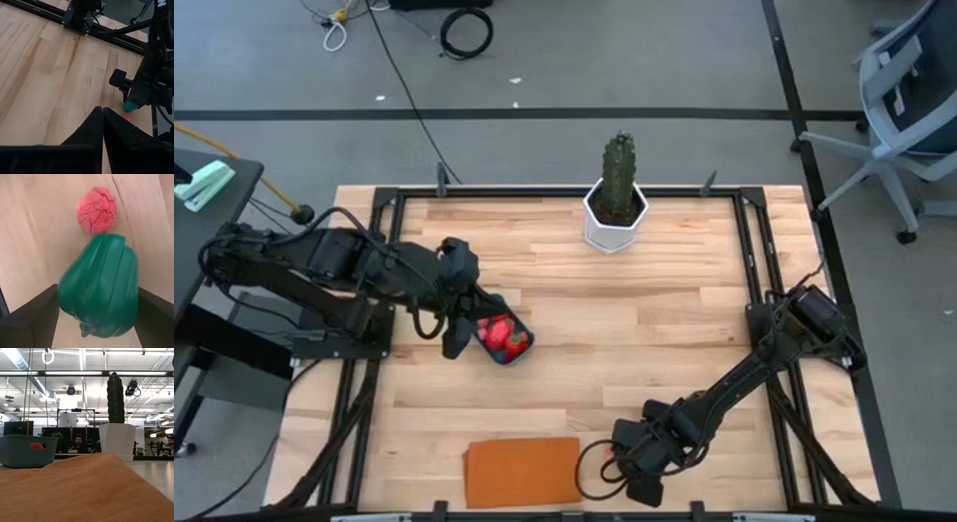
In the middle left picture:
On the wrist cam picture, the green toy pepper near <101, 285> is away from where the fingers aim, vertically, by 0.018 m up.
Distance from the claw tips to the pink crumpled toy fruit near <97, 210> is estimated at 0.052 m.
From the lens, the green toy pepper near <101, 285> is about 0.077 m away.
